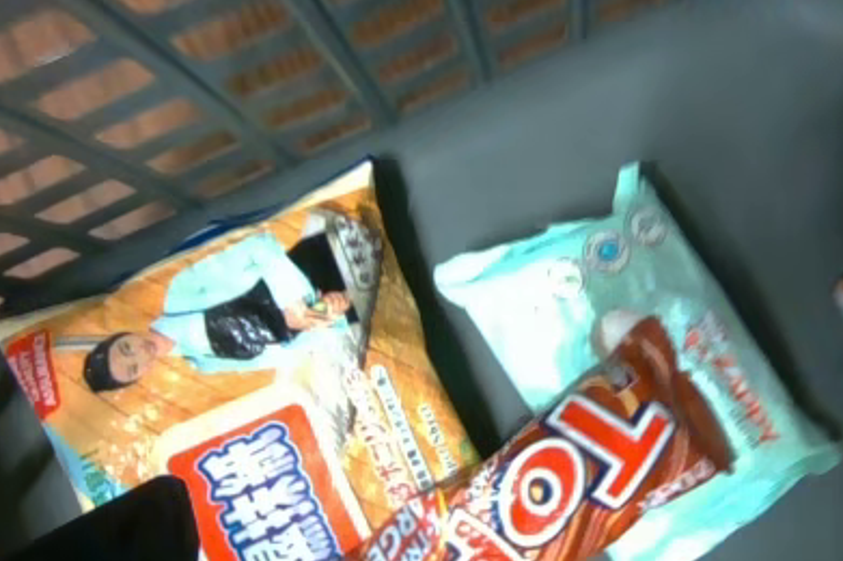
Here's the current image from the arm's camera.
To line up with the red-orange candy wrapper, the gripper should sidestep right.
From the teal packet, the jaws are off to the left as seen in the photo.
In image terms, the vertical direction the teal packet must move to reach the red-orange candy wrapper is down.
